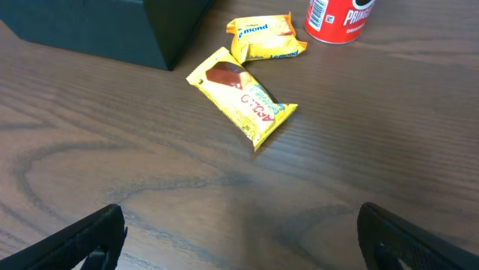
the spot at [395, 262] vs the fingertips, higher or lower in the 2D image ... lower
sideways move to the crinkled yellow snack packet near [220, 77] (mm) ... left: 17
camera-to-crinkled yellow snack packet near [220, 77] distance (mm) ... 229
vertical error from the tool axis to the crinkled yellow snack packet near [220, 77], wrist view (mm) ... up: 24
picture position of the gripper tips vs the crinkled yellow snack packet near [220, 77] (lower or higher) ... lower
